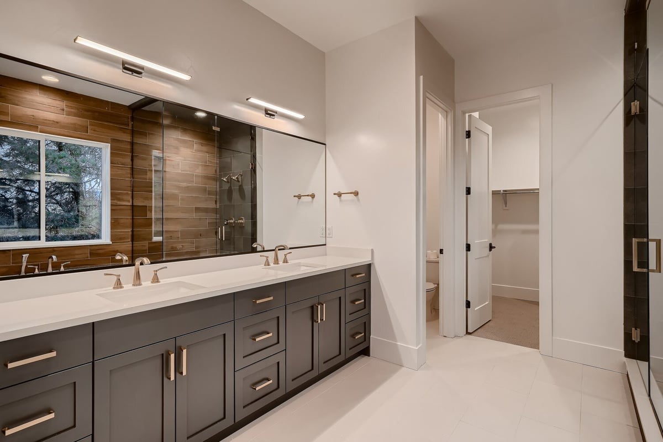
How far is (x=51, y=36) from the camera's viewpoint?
161cm

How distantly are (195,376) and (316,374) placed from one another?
38.7 inches

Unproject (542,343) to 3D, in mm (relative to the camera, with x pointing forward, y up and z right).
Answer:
(2932, -1067, 1846)

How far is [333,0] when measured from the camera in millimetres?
2484

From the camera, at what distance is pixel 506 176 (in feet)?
15.9

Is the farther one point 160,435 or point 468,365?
point 468,365

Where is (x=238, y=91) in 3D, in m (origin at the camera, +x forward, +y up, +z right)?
(2.49, 0.96, -0.69)

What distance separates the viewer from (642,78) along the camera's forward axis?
2.24 metres

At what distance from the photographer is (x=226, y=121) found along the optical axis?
2.40m

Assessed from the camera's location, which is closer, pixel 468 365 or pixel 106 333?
pixel 106 333

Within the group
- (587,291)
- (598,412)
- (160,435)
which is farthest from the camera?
(587,291)

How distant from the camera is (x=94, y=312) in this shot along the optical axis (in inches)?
50.9

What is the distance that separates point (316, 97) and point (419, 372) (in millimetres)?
2578

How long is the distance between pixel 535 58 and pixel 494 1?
0.78m

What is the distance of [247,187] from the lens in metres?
2.57

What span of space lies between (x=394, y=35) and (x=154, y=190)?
2.23 m

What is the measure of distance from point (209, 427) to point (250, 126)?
1978mm

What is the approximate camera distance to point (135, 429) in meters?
1.44

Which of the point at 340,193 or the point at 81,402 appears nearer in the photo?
the point at 81,402

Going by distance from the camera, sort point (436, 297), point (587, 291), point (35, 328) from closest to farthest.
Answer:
point (35, 328) < point (587, 291) < point (436, 297)

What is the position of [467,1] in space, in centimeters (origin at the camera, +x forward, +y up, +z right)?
(252, 164, 102)

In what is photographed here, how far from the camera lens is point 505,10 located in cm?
263

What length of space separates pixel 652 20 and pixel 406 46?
1496 mm
